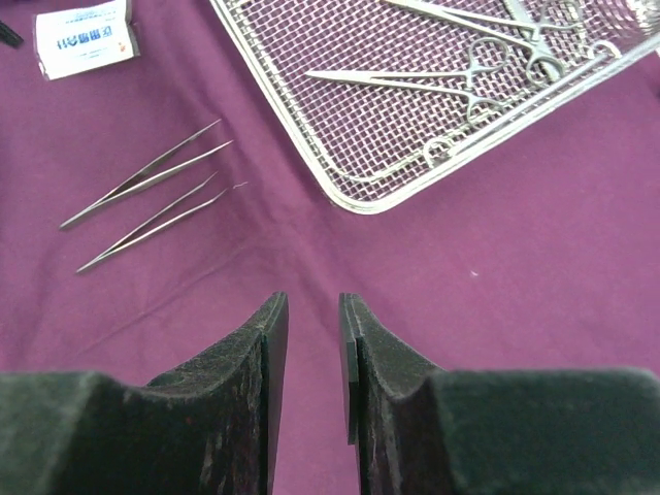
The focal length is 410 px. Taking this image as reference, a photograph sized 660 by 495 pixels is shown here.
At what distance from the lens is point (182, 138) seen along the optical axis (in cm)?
28.0

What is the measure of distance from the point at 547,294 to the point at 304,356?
17.7cm

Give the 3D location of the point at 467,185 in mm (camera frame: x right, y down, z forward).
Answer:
(96, -45, 287)

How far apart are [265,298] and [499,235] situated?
0.559 feet

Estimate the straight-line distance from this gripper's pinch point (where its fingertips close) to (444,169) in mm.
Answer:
114

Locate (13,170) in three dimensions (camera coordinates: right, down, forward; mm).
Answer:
(-219, -54, 277)

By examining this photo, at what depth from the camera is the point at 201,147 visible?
0.280 m

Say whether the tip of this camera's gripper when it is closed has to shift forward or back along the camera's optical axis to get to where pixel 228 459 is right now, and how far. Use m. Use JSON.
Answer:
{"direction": "back", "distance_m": 0.087}

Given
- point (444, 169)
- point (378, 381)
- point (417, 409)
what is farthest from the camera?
point (444, 169)

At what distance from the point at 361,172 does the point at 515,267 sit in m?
0.128

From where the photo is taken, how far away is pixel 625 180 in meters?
0.291

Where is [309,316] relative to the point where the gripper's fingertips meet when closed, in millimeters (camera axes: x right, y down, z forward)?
(-8, 28, 131)

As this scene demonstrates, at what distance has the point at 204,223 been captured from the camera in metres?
0.280

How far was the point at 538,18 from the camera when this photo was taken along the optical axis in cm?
28.6

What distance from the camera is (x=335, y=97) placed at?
28.1 centimetres

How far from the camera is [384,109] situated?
281 millimetres

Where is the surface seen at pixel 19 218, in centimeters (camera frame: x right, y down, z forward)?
(-21.5, -2.2, 27.6)

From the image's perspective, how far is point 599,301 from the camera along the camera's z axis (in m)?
0.288

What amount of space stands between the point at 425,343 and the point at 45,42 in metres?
0.333

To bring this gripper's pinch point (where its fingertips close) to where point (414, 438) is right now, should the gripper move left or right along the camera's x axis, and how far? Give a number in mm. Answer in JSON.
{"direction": "right", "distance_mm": 16}

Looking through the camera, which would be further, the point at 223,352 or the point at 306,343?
the point at 306,343

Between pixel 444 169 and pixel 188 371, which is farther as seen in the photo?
pixel 444 169

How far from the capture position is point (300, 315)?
280 mm

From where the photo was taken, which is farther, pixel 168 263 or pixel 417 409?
pixel 168 263

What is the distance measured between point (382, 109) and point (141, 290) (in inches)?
8.22

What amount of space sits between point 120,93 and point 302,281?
182 millimetres

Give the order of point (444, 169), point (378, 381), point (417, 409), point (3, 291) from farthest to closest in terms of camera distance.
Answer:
point (3, 291)
point (444, 169)
point (378, 381)
point (417, 409)
